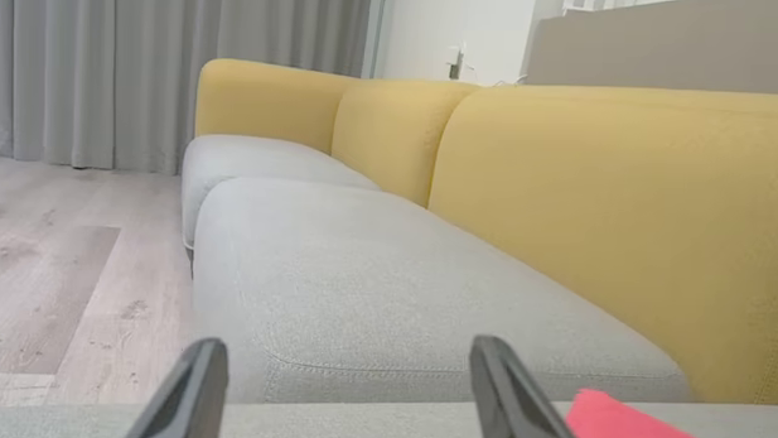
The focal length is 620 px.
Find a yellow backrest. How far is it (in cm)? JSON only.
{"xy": [767, 221], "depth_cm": 71.5}
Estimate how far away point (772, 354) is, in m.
0.715
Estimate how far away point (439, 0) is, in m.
2.454
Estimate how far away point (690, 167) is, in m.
0.828
